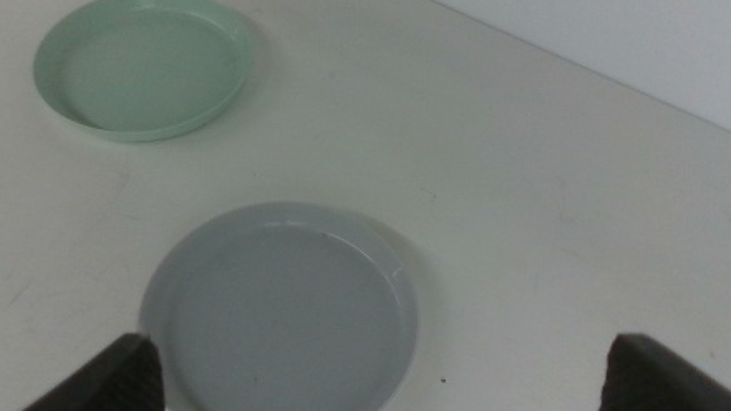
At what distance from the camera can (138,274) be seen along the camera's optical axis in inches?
21.34

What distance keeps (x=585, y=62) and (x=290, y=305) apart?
36.1 cm

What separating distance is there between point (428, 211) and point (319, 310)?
0.394ft

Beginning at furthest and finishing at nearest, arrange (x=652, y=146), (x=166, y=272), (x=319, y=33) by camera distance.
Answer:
(x=319, y=33)
(x=652, y=146)
(x=166, y=272)

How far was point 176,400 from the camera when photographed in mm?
478

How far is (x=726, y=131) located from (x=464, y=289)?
27.8 cm

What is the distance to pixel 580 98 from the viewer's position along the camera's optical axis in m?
0.653

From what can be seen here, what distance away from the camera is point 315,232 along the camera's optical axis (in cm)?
55.9

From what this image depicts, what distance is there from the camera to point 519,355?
518 millimetres

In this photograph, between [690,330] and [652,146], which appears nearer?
[690,330]

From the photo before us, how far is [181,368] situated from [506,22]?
0.433m

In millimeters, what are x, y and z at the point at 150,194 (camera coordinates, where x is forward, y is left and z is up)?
(580, 168, 8)

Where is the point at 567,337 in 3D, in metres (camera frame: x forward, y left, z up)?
(0.527, -0.140, -0.091)

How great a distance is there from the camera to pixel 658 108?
0.650m

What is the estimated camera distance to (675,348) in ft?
1.719

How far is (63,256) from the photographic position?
0.551m

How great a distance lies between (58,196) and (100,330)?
127 millimetres

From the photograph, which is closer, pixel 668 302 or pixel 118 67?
pixel 668 302

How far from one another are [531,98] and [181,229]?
314 mm

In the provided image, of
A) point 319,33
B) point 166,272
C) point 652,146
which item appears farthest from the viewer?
point 319,33

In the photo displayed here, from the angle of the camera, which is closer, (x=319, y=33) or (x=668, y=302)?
(x=668, y=302)

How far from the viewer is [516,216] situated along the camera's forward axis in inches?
22.88

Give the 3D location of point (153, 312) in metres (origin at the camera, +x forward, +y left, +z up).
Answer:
(0.509, 0.144, -0.073)
